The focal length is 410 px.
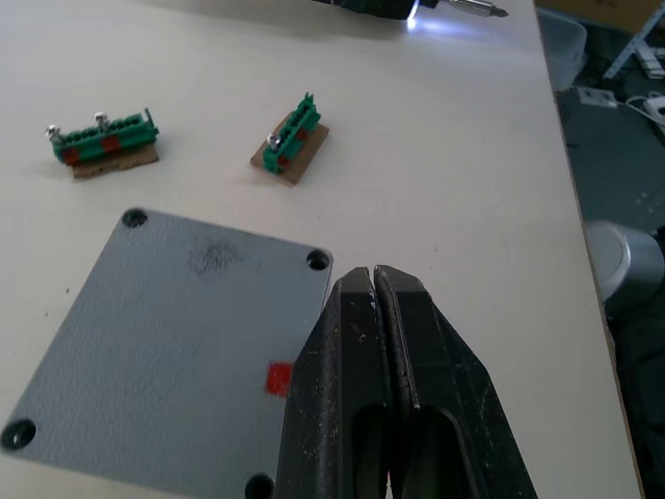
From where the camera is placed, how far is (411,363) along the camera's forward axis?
2.47 inches

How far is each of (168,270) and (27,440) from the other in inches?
2.09

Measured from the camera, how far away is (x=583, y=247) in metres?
0.212

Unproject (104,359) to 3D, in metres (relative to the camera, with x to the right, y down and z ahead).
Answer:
(-0.061, 0.029, 0.107)

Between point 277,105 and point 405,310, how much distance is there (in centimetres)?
19.4

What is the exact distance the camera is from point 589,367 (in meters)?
0.179

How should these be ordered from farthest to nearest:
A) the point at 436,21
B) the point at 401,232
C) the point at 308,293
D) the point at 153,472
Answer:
1. the point at 436,21
2. the point at 401,232
3. the point at 308,293
4. the point at 153,472

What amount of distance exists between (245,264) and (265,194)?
0.086 metres

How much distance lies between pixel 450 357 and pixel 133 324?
0.288 feet

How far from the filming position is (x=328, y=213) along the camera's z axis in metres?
0.204

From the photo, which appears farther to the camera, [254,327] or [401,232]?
[401,232]

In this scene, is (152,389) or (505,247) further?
(505,247)

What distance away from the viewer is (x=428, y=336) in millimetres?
68

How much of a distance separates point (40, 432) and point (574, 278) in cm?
22.0

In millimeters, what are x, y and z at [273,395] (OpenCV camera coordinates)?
(-16, 39, 108)

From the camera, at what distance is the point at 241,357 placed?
4.39 inches

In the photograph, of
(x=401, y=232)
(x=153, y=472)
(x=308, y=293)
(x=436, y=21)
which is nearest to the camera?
(x=153, y=472)

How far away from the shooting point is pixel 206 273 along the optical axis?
0.123 m

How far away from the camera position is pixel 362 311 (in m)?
0.072

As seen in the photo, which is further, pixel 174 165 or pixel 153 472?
pixel 174 165

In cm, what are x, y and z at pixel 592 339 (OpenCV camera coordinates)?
(12.0, 4.2, 18.6)

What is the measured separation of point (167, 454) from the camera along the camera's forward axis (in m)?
0.098
